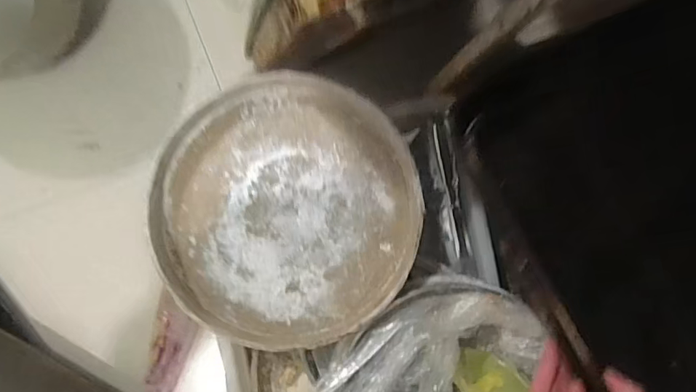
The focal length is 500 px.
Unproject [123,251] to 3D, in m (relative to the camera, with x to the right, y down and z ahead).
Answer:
(-0.408, 0.100, 0.899)

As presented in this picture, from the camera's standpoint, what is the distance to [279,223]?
0.617 m

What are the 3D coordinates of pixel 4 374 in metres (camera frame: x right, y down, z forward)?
(-0.542, 0.281, 0.782)

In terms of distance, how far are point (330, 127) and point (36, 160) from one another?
55.1cm

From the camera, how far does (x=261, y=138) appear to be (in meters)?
0.628

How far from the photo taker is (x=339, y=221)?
622mm

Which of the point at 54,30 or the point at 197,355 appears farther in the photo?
the point at 197,355

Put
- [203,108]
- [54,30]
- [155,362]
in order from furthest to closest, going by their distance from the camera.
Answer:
[155,362] → [54,30] → [203,108]

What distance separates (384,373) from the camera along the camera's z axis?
567 mm

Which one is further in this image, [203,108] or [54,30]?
[54,30]

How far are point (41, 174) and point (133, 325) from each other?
0.306m

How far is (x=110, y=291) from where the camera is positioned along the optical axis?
887 millimetres

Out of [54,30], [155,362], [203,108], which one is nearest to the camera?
[203,108]

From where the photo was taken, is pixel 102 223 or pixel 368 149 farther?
pixel 102 223

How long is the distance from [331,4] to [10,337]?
0.773m

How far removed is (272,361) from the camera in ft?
2.241

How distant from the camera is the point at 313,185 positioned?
62.3 centimetres

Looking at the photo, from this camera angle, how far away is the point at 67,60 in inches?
33.78

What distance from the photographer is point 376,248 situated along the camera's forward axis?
2.069ft

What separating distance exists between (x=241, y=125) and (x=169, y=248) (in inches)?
6.97

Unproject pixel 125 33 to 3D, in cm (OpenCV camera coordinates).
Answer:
(-39.9, -29.0, 88.8)

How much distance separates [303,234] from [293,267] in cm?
4.2

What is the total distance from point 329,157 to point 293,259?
0.137 meters
